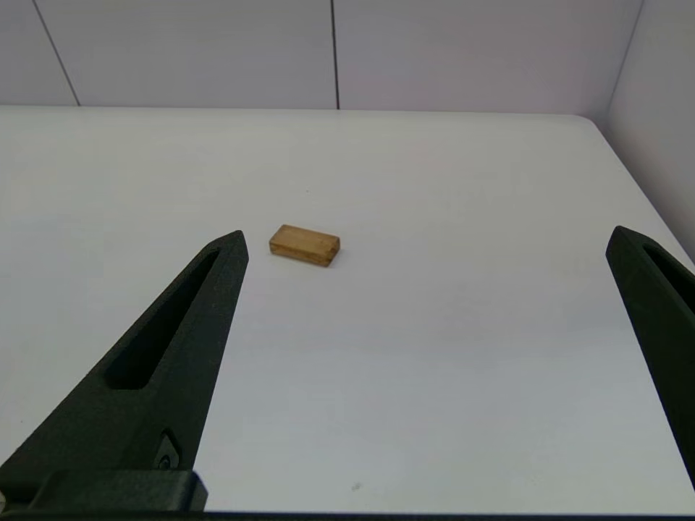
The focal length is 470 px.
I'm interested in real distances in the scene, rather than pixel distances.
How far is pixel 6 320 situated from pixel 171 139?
0.32m

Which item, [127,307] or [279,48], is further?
[279,48]

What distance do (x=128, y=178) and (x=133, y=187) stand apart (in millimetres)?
23

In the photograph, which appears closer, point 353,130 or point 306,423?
point 306,423

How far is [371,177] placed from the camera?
520mm

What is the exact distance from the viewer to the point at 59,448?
0.223 ft

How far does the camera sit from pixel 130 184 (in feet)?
1.75

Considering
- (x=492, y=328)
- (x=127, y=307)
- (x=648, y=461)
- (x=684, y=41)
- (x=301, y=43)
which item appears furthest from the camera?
(x=301, y=43)

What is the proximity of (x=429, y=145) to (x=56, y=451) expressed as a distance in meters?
0.56

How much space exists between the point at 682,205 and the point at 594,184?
0.286 feet

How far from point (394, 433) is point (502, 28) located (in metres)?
0.52

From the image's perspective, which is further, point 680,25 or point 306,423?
point 680,25

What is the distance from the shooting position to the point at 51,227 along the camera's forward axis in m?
0.48

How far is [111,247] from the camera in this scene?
1.453 ft

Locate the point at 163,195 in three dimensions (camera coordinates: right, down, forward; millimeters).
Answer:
(-193, -69, 512)

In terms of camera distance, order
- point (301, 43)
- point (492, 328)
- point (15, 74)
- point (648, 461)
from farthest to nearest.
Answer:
point (15, 74) > point (301, 43) > point (492, 328) > point (648, 461)

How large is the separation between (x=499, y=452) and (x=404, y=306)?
13.2 cm

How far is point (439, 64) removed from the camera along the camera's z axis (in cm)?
60.5

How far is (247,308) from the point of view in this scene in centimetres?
37.1

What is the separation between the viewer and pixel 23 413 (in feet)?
1.01

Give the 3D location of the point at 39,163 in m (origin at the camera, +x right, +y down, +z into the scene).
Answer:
(-0.366, -0.116, 0.585)

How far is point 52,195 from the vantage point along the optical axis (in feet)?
1.72

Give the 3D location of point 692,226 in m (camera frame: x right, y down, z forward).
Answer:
(0.341, -0.034, 0.435)
